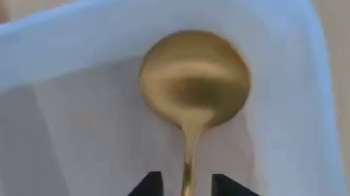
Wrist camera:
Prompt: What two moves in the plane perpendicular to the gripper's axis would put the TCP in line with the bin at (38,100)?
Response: left 0.067 m and up 0.017 m

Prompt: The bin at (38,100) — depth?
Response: 0.145 m

